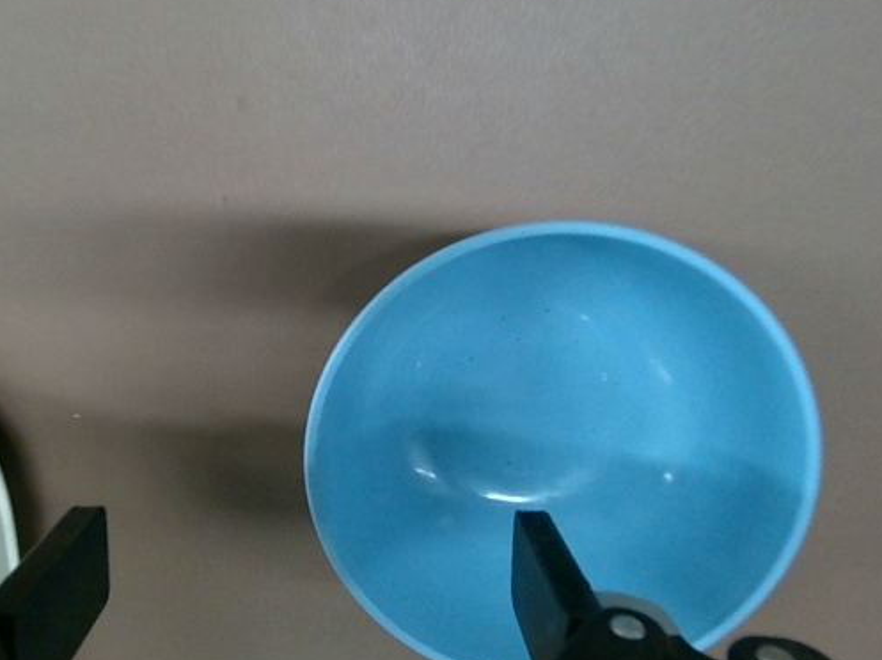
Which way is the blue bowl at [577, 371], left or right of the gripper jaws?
Looks like right.
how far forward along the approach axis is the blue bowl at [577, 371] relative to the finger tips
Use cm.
I'd say 6 cm.
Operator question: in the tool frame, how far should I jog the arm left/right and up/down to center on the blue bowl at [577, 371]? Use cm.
It's 8 cm right and 2 cm up in the gripper's frame.
